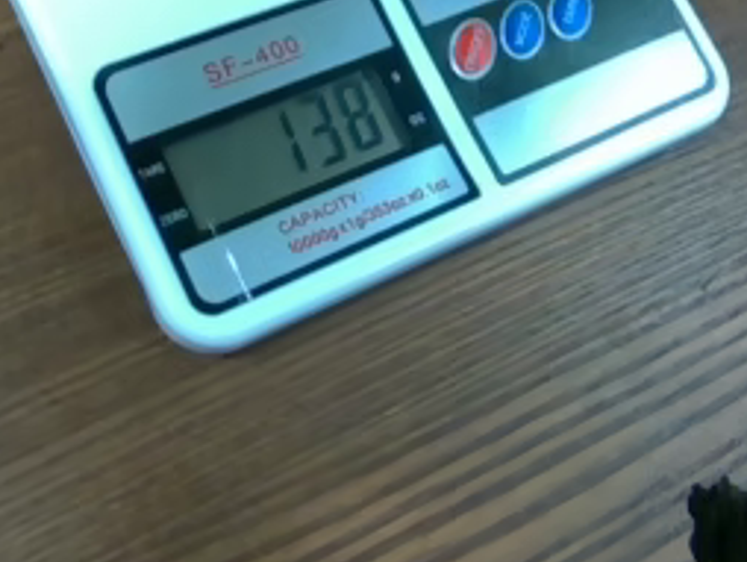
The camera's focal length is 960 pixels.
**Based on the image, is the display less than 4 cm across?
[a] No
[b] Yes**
b

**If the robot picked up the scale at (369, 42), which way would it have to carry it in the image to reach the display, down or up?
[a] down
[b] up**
a

